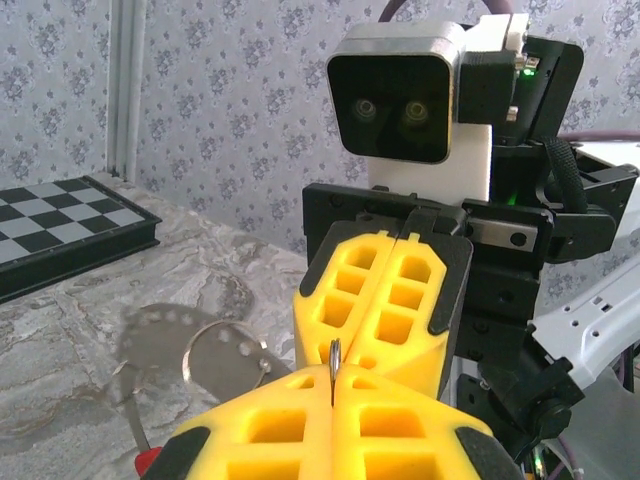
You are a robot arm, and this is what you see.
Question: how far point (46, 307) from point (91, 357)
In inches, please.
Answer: 3.8

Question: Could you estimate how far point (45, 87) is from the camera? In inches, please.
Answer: 24.7

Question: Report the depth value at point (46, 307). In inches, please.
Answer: 17.4

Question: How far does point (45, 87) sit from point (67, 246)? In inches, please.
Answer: 12.7

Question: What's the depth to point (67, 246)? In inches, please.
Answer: 19.0

